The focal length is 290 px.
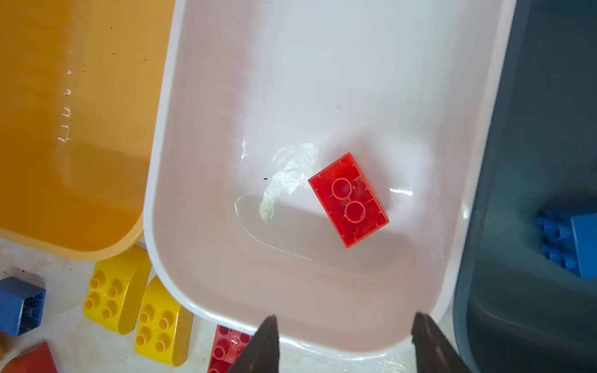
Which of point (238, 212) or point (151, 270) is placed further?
point (151, 270)

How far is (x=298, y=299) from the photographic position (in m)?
0.182

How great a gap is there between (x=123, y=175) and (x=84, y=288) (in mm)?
101

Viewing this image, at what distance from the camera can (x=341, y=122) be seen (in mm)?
197

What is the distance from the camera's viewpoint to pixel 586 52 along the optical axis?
5.76 inches

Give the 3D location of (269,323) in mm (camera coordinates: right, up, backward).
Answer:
(-8, -39, -92)

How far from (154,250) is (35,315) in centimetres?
20.7

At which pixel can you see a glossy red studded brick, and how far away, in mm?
(349, 199), 179 mm

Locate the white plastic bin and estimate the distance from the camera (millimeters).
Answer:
(208,233), 204 millimeters

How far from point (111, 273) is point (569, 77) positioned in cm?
34.7

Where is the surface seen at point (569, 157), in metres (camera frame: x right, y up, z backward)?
(0.171, 0.016, -0.154)

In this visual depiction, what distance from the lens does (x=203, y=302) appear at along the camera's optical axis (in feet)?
0.547

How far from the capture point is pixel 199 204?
200 millimetres

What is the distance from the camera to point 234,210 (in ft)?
0.736

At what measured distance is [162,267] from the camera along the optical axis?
0.169 meters

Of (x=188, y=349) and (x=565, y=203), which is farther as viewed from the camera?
(x=188, y=349)

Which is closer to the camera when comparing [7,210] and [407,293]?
[407,293]

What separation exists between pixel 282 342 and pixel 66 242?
144mm

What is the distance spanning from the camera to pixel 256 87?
213 millimetres
